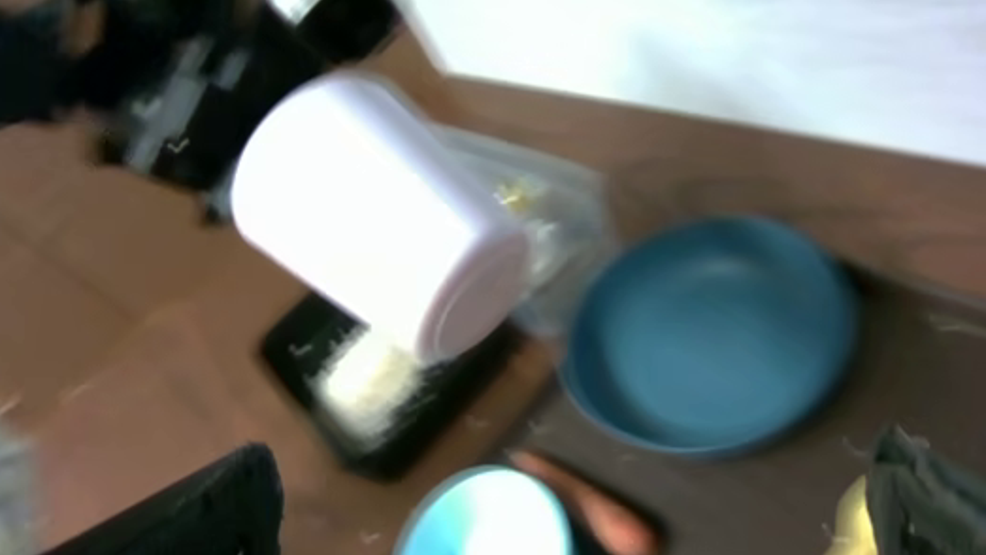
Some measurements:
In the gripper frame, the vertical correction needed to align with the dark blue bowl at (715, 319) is 6.5 in down.
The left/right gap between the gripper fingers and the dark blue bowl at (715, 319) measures 4.7 in right.
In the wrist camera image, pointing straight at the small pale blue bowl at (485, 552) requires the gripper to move down.
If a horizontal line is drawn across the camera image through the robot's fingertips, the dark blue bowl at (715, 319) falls above it.
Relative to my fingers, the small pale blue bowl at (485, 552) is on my left.
